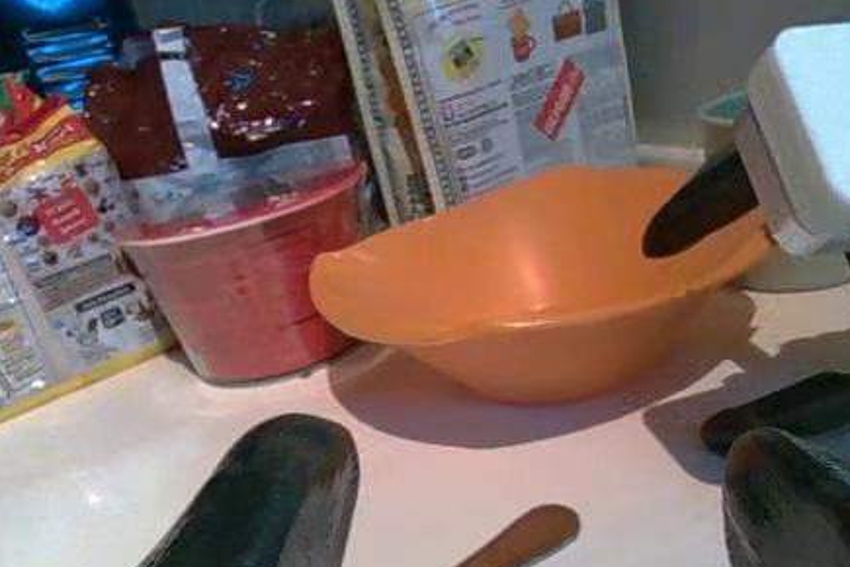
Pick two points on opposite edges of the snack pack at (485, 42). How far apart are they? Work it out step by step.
Real size ≈ 15.1 cm
Opposite edges: (354, 75), (618, 10)
Size in the image = √((618 − 354)² + (75 − 10)²) = 272 px
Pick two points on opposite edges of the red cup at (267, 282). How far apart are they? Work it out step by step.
Real size ≈ 8.1 cm
Opposite edges: (245, 211), (294, 370)
Size in the image = √((294 − 245)² + (370 − 211)²) = 166 px
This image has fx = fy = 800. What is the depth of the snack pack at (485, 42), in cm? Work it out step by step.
Distance from the camera = focal length × real size ÷ size in the image = 800 × 15.1 ÷ 272 = 44.4 cm
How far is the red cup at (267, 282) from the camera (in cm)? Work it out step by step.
Distance from the camera = focal length × real size ÷ size in the image = 800 × 8.1 ÷ 166 = 39.0 cm
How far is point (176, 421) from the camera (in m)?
0.38
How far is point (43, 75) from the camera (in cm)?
50.8
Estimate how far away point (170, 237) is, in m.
0.36
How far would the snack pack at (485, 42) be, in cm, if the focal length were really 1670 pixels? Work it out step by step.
Distance from the camera = focal length × real size ÷ size in the image = 1670 × 15.1 ÷ 272 = 92.7 cm
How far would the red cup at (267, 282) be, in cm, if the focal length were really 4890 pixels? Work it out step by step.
Distance from the camera = focal length × real size ÷ size in the image = 4890 × 8.1 ÷ 166 = 238.6 cm
